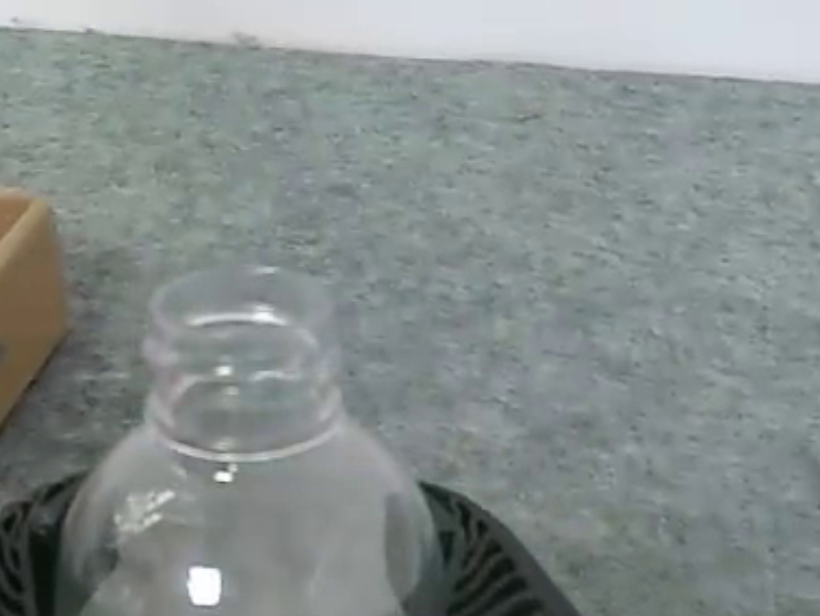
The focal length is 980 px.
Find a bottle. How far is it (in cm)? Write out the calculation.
Pixel: (252, 567)
Edges: (61, 545), (437, 545)
Span in the image = 437 - 61 = 376 px
Physical span ≈ 4.3 cm
Depth = focal length * physical span / span in the image = 980 * 4.3 / 376 = 11.2 cm
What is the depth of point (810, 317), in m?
0.32
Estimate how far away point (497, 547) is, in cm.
11.2
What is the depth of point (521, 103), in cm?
39.3
